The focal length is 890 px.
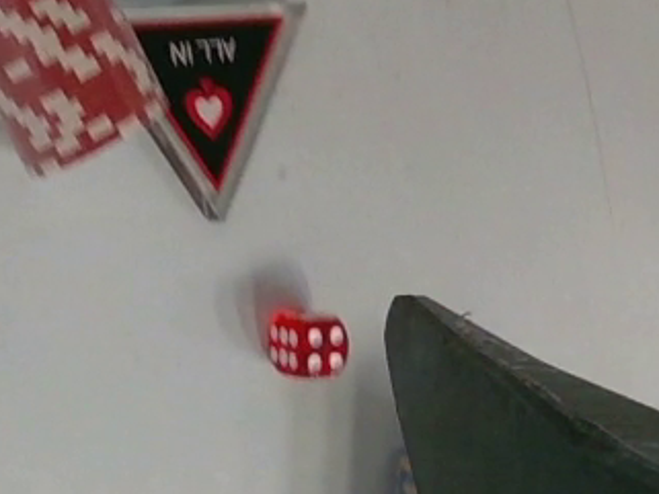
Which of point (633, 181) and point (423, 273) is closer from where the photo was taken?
point (423, 273)

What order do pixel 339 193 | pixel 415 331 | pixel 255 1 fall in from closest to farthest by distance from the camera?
1. pixel 415 331
2. pixel 255 1
3. pixel 339 193

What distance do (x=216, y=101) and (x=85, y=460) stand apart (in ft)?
0.353

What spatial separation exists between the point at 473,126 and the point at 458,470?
207 millimetres

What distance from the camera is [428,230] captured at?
0.307 metres

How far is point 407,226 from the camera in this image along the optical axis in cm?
30.1

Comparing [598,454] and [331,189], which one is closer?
[598,454]

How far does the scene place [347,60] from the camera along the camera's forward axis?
0.931 feet

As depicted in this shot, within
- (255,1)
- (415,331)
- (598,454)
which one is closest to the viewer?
(598,454)

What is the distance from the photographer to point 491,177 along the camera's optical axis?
1.055ft

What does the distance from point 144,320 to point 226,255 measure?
32mm

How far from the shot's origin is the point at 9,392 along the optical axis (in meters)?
0.226

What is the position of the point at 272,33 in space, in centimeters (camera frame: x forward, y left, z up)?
(25.9, 1.7, 6.3)

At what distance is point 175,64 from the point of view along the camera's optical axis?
9.52 inches

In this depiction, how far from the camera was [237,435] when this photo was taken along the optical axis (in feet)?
0.879

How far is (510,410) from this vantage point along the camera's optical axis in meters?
0.107

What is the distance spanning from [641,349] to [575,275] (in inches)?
1.86

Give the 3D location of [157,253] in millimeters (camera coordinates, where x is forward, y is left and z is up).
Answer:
(249, 49, -2)

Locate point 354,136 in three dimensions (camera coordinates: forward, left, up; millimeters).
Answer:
(287, -7, 35)

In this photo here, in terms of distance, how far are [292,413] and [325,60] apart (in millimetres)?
110

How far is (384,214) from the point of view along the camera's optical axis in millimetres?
296

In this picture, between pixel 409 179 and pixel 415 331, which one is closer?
pixel 415 331
